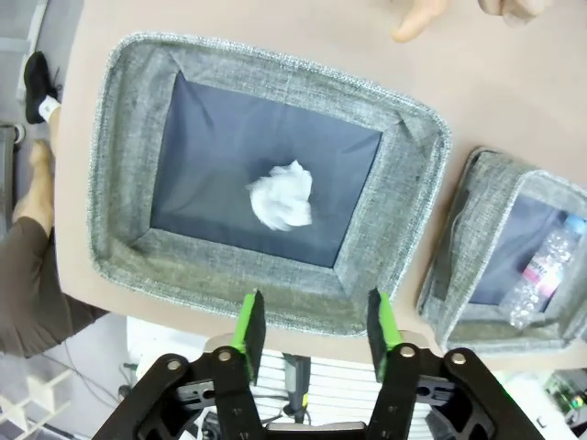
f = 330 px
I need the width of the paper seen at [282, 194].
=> 2.3 inches
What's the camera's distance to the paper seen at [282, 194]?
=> 11.8 inches
